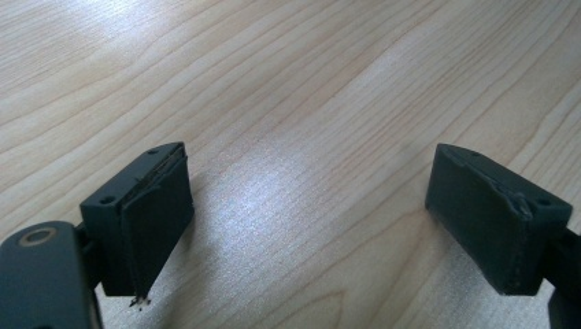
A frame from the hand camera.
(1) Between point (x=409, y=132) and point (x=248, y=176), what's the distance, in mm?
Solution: 63 mm
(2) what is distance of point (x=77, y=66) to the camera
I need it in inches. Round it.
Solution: 5 in
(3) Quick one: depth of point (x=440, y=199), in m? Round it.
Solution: 0.09 m
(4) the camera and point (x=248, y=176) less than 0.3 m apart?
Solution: yes
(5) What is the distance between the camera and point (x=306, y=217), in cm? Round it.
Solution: 10 cm
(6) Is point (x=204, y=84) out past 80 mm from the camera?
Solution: yes
